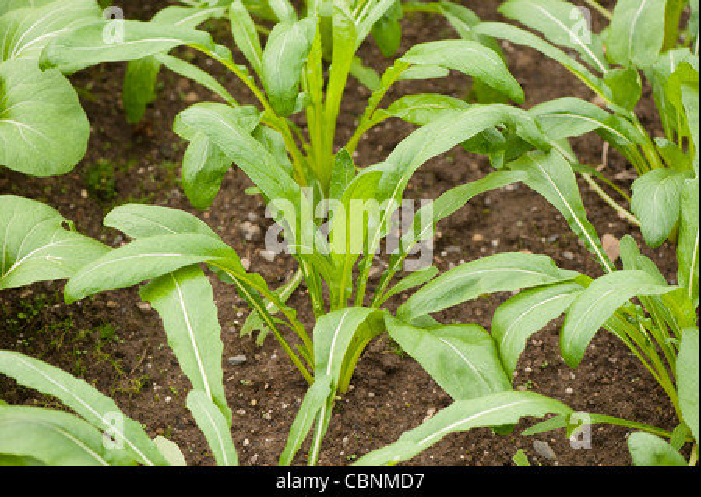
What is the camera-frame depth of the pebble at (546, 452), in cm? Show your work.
Edge pixels: (537, 439), (554, 461)
Real size across the line of sight ≈ 6.2 cm
Apparent size = √((554 − 537)² + (461 − 439)²) = 28 px
Focal length ≈ 830 px
Depth = focal length × real size ÷ apparent size = 830 × 6.2 ÷ 28 = 183.8 cm
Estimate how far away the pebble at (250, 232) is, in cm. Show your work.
Edge pixels: (241, 231), (261, 231)
Real size across the line of sight ≈ 5.6 cm
Apparent size = 261 − 241 = 20 px
Depth = focal length × real size ÷ apparent size = 830 × 5.6 ÷ 20 = 232.4 cm
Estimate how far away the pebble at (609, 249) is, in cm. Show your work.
Edge pixels: (610, 233), (611, 261)
Real size across the line of sight ≈ 7.7 cm
Apparent size = √((611 − 610)² + (261 − 233)²) = 28 px
Depth = focal length × real size ÷ apparent size = 830 × 7.7 ÷ 28 = 228.2 cm
